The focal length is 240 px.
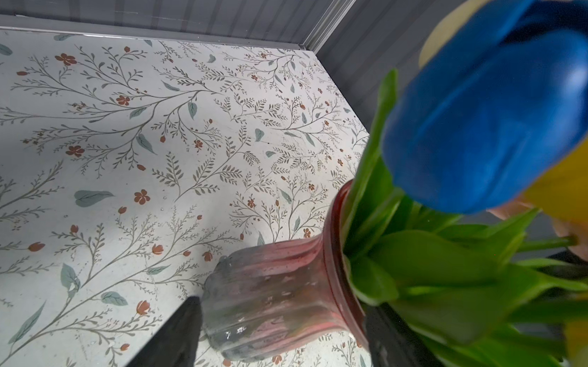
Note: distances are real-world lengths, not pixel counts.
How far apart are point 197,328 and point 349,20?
76.2 centimetres

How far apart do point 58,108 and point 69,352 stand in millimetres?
231

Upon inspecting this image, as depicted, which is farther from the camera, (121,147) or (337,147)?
(337,147)

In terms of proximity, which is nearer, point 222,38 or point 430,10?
point 222,38

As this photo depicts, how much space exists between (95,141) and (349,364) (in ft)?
1.385

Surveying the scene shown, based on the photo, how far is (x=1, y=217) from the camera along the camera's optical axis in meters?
0.194

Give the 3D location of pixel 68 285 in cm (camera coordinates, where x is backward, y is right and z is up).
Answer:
(-20.3, -20.0, -8.4)

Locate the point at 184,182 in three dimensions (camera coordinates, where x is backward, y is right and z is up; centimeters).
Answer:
(-30.2, -14.3, 0.1)

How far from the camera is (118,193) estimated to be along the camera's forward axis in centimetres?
25.4

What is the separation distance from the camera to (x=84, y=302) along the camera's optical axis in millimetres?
206

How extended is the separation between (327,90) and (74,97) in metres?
0.535

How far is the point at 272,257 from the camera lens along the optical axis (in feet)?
0.631

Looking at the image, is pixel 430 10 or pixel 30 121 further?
pixel 430 10

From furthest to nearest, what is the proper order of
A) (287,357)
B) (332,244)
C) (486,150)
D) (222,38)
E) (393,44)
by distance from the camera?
(393,44) > (222,38) > (287,357) > (332,244) > (486,150)

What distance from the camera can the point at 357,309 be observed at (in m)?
0.107

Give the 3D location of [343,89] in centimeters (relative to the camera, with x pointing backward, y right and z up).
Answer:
(-72.1, 15.0, 27.0)

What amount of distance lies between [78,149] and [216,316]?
0.734 ft

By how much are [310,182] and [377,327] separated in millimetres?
361

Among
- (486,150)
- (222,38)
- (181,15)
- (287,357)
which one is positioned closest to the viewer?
(486,150)

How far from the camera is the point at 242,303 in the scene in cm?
19.8

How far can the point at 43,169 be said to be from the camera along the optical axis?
0.222 meters

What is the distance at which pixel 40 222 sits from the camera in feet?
0.680

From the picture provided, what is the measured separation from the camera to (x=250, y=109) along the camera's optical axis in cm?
42.9
